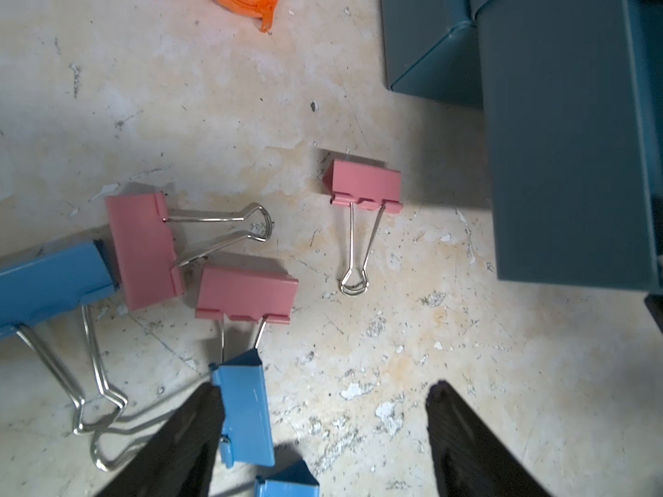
### Suppose the pink binder clip at pixel x=151, y=266 gets packed so it sits right over the blue binder clip at pixel x=293, y=480. In the photo, does the pink binder clip at pixel x=151, y=266 move right or left? Format: JSON
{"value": "right"}

### If sunlight bounced off a mirror at the blue binder clip at pixel x=293, y=480 and landed on the pink binder clip at pixel x=151, y=266, which way in the frame would the reflected light travel, left or right? Format: JSON
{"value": "left"}

